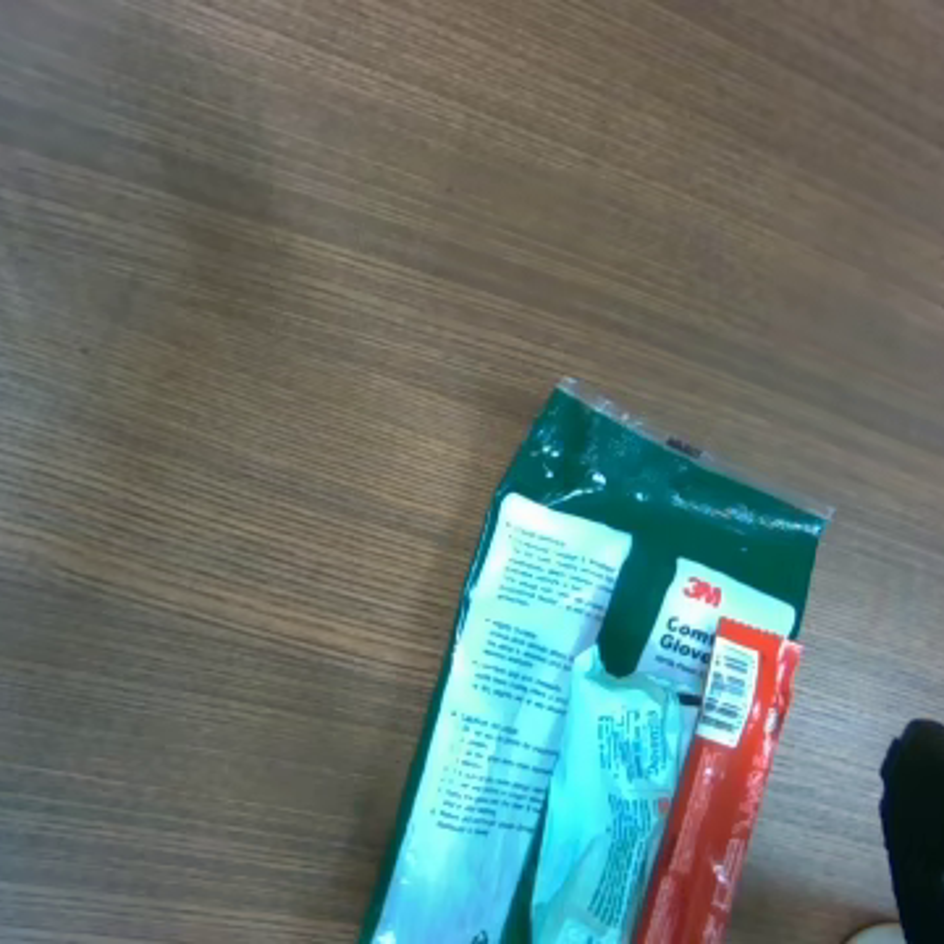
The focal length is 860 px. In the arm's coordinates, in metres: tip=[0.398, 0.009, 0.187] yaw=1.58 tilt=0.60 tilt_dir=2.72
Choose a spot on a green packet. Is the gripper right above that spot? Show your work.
Green packet: pixel (638, 546)
Going straight down, the gripper lands at: (274, 618)
Error right in the picture ≈ 0.129 m
Error up in the picture ≈ 0.025 m
Picture right, in the arm's axes = (cos(yaw), sin(yaw)) = (cos(1.58), sin(1.58)) = (-0.009, 1.000)
Picture up, in the arm's axes = (-sin(yaw), cos(yaw)) = (-1.000, -0.009)
Move = error right * picture right + error up * picture up = 0.129 * (-0.009, 1.000) + 0.025 * (-1.000, -0.009) = (-0.026, 0.129) m
Target = tip + move = (0.398, 0.009) + (-0.026, 0.129) = (0.372, 0.138) m
Distance to move = sqrt((-0.026)^2 + 0.129^2) = 0.132 m
Lined up (within 0.02 m)? 0.132 >= 0.02, so no
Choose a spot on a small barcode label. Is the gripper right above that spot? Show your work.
Small barcode label: pixel (732, 677)
Going straight down, the gripper lands at: (274, 618)
Error right in the picture ≈ 0.144 m
Error up in the picture ≈ -0.018 m
Picture right, in the arm's axes = (cos(yaw), sin(yaw)) = (cos(1.58), sin(1.58)) = (-0.009, 1.000)
Picture up, in the arm's axes = (-sin(yaw), cos(yaw)) = (-1.000, -0.009)
Move = error right * picture right + error up * picture up = 0.144 * (-0.009, 1.000) + (-0.018) * (-1.000, -0.009) = (0.017, 0.144) m
Target = tip + move = (0.398, 0.009) + (0.017, 0.144) = (0.415, 0.153) m
Distance to move = sqrt(0.017^2 + 0.144^2) = 0.145 m
Lined up (within 0.02 m)? 0.145 >= 0.02, so no
